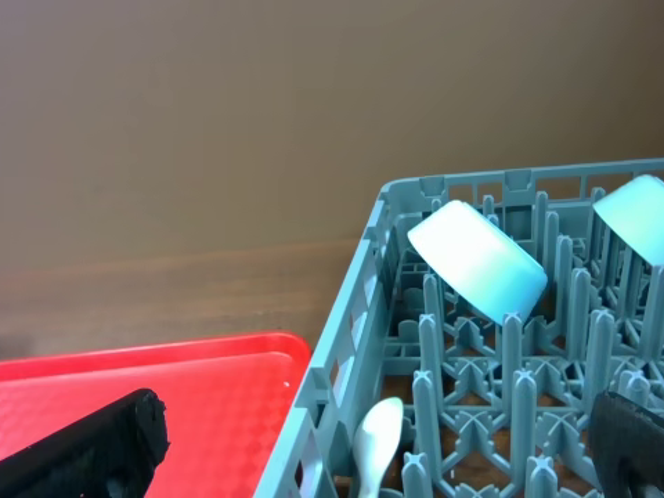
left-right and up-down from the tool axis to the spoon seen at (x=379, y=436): right by 0.1cm, down by 13.7cm
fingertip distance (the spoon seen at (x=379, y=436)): 18.2cm
